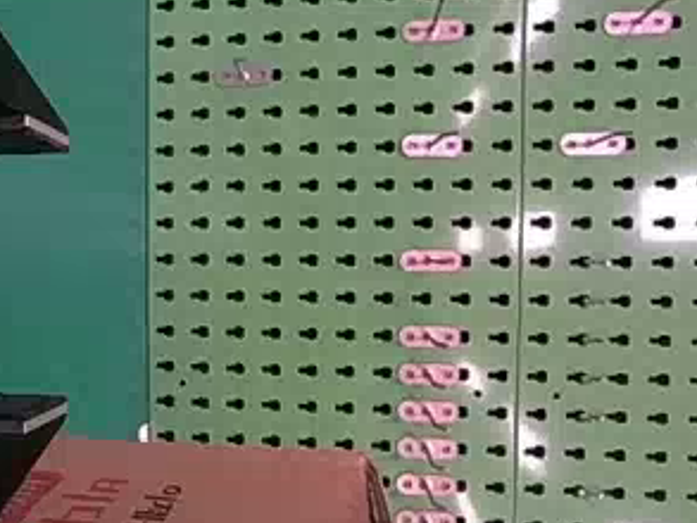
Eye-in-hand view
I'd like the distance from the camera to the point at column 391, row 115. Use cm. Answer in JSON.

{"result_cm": 68.5}

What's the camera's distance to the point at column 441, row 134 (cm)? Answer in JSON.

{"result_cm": 68.6}

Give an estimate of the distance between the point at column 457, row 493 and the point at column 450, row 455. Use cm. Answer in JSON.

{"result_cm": 5.2}

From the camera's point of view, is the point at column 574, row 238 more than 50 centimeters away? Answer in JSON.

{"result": true}

